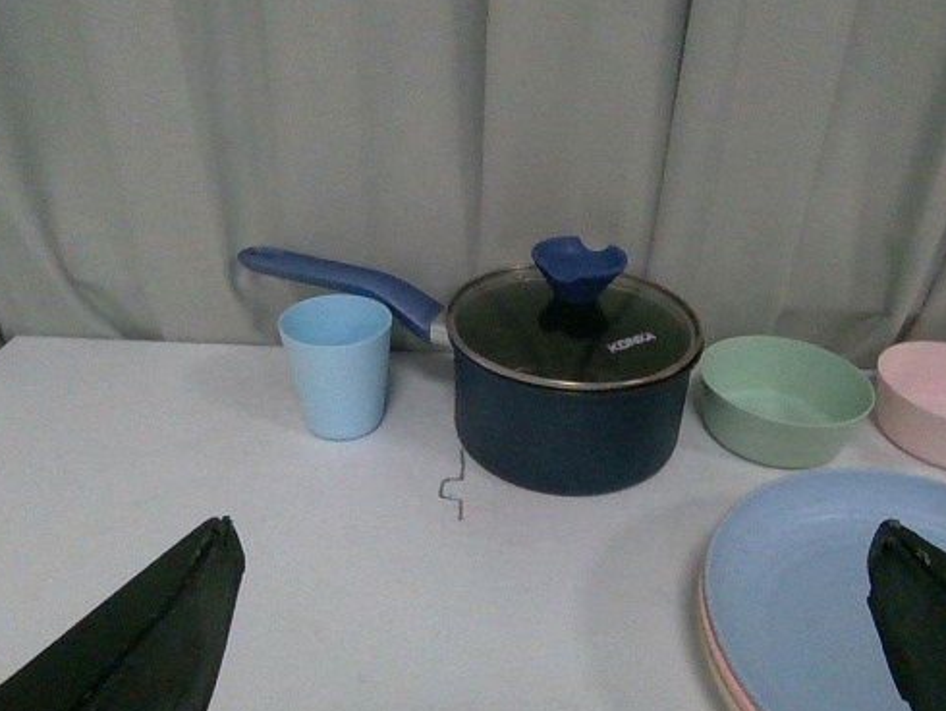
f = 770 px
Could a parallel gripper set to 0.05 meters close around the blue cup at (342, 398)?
no
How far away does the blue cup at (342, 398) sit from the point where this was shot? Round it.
53 centimeters, roughly.
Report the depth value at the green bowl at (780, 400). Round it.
About 60 centimeters.
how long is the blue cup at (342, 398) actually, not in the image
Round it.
Around 10 centimeters, longest side.
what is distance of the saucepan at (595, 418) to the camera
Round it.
Estimated at 47 centimeters.
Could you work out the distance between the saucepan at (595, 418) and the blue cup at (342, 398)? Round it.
About 17 centimeters apart.
